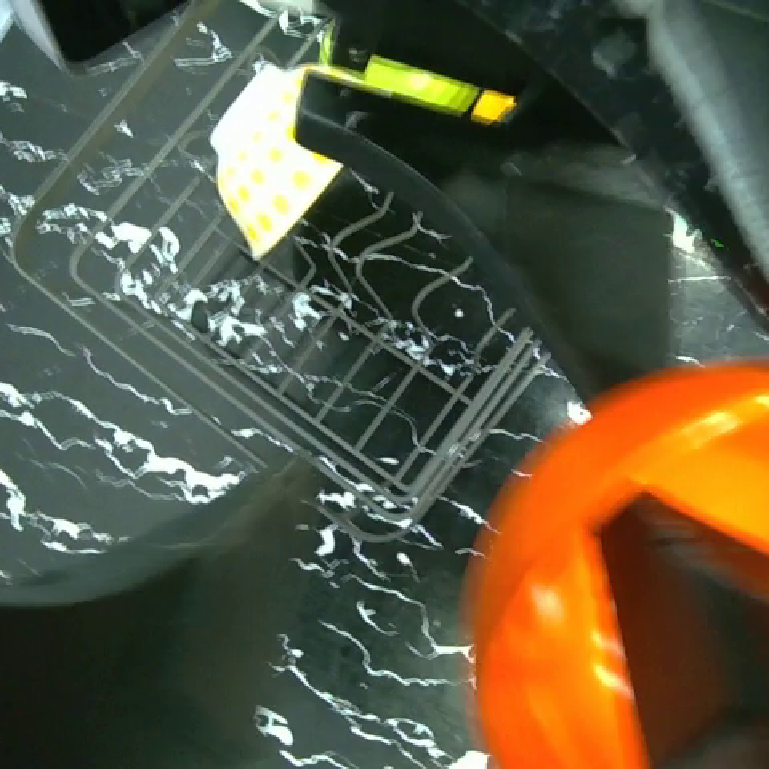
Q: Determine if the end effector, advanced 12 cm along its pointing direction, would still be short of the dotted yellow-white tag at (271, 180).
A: yes
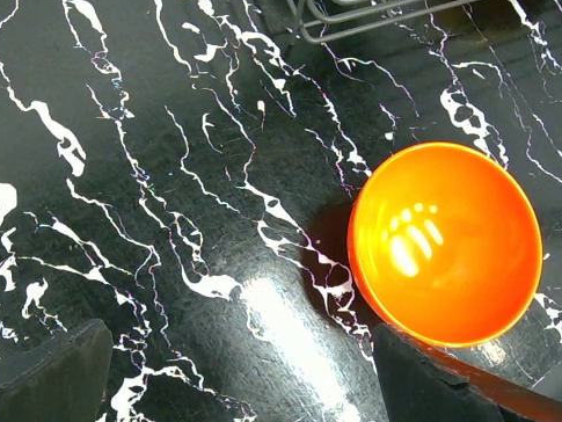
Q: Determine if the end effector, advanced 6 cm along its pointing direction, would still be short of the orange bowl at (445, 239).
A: yes
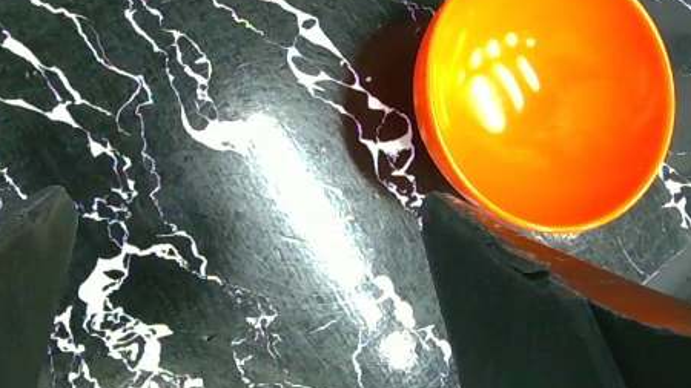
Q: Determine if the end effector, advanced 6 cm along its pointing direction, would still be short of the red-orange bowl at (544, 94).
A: yes
